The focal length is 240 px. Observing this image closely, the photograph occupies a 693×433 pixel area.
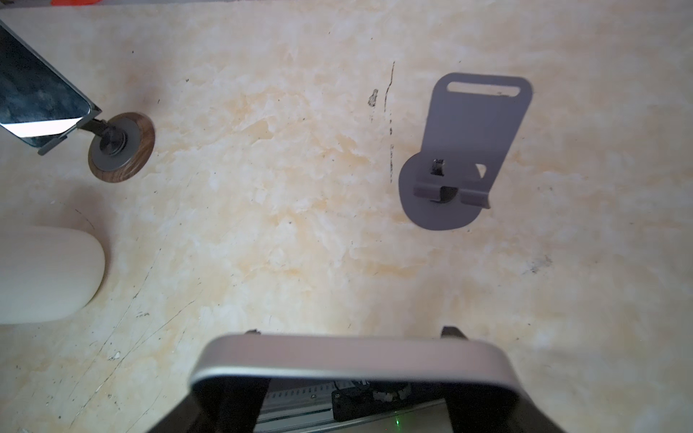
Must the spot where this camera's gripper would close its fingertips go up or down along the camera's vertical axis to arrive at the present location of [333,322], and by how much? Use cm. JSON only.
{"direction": "down", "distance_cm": 4.9}

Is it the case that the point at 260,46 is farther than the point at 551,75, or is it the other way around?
the point at 260,46

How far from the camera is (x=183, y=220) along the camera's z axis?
28.8 centimetres

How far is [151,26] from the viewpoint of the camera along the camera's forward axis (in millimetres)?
375

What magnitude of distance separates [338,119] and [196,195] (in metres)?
0.193

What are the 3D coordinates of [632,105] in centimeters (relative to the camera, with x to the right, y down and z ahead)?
(28.5, -10.1, 24.2)

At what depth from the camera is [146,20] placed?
1.249 feet

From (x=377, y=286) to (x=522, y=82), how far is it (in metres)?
0.185

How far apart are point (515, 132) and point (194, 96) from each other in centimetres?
37.6

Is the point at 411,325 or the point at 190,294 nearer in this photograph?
the point at 411,325

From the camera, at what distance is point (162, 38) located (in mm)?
366

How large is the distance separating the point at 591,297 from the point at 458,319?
0.113 meters

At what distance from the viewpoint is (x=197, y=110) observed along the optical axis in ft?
1.063

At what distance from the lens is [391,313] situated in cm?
23.2

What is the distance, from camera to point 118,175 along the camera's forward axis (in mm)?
311

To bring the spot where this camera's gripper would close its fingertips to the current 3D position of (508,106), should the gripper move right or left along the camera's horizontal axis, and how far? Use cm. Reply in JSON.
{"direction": "right", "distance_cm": 9.9}

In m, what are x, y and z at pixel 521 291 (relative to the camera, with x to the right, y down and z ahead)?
(0.156, 0.066, 0.220)

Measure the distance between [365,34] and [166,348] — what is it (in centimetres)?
41.3

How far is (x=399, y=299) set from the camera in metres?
0.233

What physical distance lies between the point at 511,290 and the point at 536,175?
109mm

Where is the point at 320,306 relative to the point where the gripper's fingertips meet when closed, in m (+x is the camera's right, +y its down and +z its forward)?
(-0.029, 0.036, 0.148)

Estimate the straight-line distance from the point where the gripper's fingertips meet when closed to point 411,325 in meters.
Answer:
0.151

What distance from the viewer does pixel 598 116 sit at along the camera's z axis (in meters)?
0.245

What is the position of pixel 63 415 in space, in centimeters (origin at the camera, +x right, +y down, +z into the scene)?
(-30.0, 19.8, 25.5)

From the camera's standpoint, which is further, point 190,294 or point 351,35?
point 351,35
